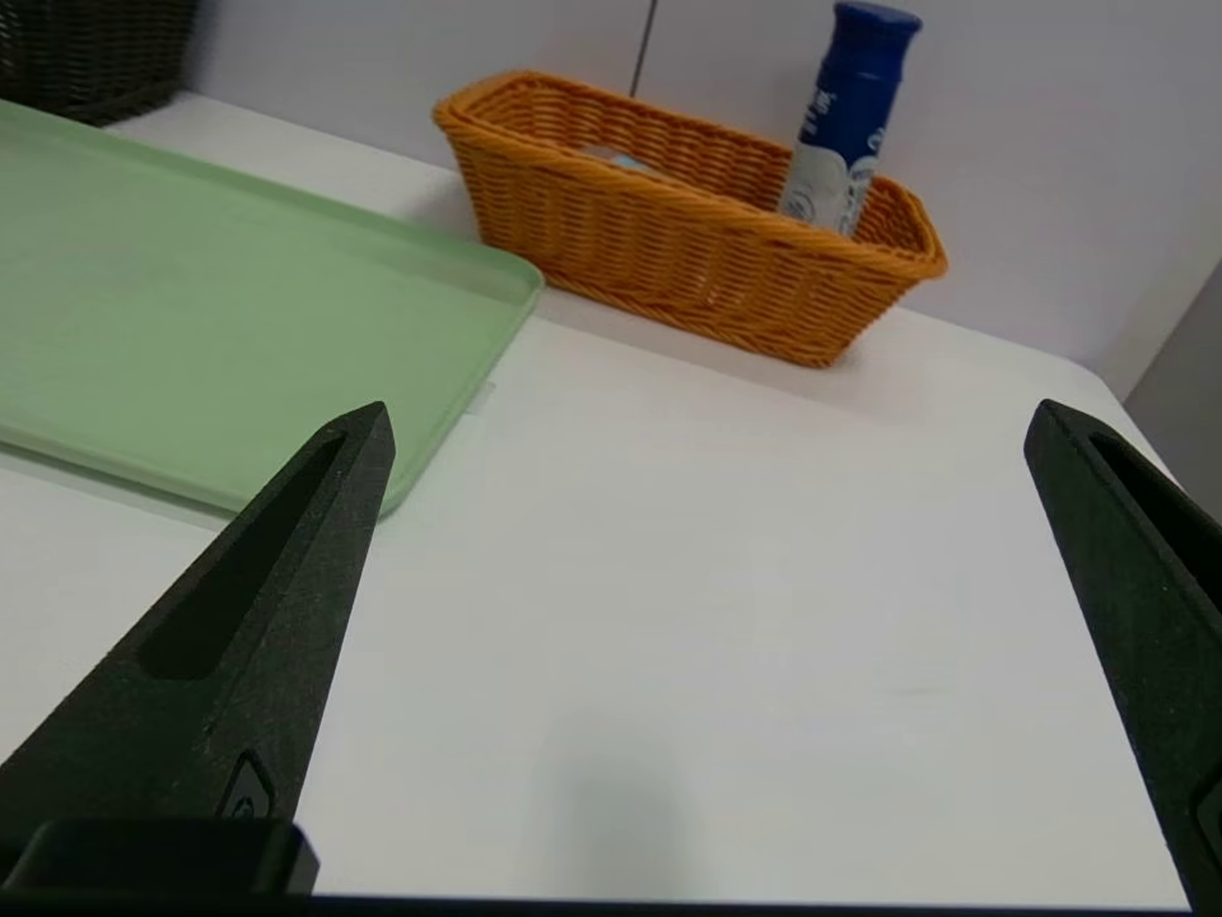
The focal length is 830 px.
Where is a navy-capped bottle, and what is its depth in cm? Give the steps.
Position in the image: (847, 116)
Endpoints: (810, 102), (885, 127)
Size in pixels = √((885 − 810)² + (127 − 102)²) = 79 px
Physical size ≈ 4.4 cm
Depth = focal length × physical size ÷ size in pixels = 830 × 4.4 ÷ 79 = 46.2 cm
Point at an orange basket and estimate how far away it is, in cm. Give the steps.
Position in the image: (671, 243)
Endpoints: (453, 147), (904, 292)
Size in pixels = √((904 − 453)² + (292 − 147)²) = 474 px
Physical size ≈ 25.1 cm
Depth = focal length × physical size ÷ size in pixels = 830 × 25.1 ÷ 474 = 44.0 cm
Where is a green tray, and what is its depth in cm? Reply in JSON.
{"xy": [99, 301], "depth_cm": 36.0}
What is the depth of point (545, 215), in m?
0.46
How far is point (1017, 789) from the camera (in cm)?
26.6
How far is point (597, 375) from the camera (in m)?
0.42
